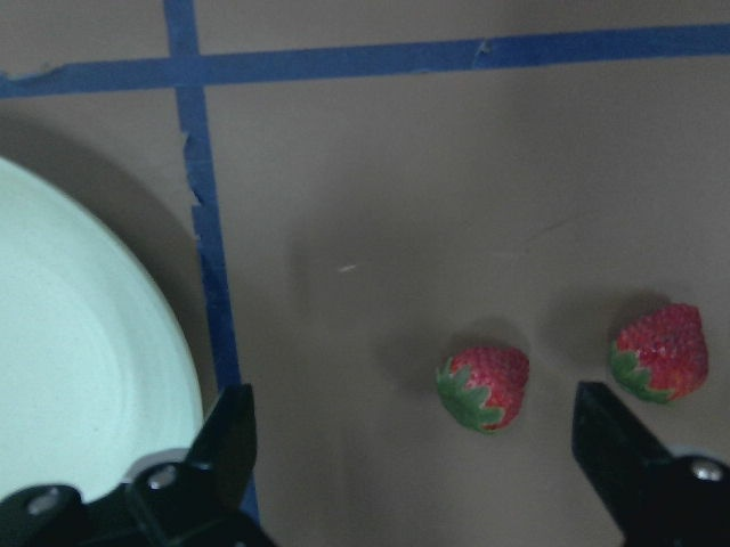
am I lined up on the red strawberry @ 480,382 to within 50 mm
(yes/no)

yes

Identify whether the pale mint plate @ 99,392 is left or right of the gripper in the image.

left

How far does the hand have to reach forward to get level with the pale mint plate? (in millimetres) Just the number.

42

